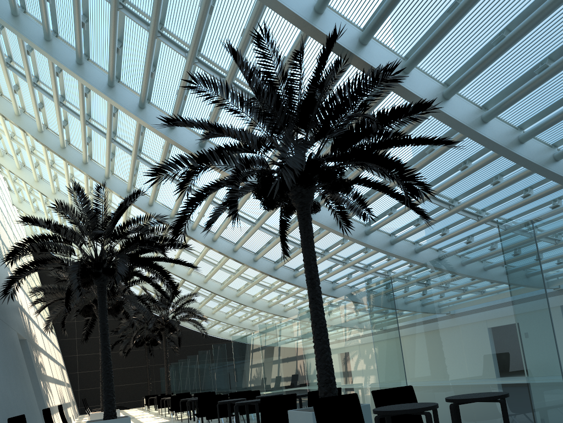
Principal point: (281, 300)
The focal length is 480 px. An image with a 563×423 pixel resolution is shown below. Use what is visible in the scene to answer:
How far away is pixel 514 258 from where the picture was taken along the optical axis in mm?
5215

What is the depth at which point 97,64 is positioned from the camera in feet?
43.5

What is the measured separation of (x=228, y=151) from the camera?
7.92 m

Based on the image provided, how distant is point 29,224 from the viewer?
421 inches

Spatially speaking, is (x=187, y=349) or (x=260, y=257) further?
(x=187, y=349)

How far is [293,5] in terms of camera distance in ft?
27.3

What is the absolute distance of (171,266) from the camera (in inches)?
993

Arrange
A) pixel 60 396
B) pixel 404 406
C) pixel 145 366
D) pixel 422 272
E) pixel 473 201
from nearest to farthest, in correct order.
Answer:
pixel 404 406 → pixel 422 272 → pixel 473 201 → pixel 60 396 → pixel 145 366

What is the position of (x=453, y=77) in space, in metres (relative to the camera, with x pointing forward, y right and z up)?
(9.18, 3.30, 4.26)

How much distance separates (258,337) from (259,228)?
15.0ft

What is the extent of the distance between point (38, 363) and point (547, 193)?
16.2 metres

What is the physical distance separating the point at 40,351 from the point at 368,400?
14772 millimetres

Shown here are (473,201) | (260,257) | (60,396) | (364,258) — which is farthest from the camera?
(60,396)

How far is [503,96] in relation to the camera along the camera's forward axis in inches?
364

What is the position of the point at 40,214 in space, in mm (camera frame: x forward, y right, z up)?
(29148, -14627, 5241)

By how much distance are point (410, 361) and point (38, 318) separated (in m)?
19.9

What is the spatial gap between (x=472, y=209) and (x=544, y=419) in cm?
943

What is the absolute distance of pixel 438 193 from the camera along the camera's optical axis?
478 inches

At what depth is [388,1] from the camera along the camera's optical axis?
784 cm

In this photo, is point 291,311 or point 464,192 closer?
point 464,192

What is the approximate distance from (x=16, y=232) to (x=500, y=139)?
23.9 m

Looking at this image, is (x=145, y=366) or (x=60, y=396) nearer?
(x=60, y=396)

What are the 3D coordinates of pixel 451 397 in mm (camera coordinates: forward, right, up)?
(5550, 1964, -1116)
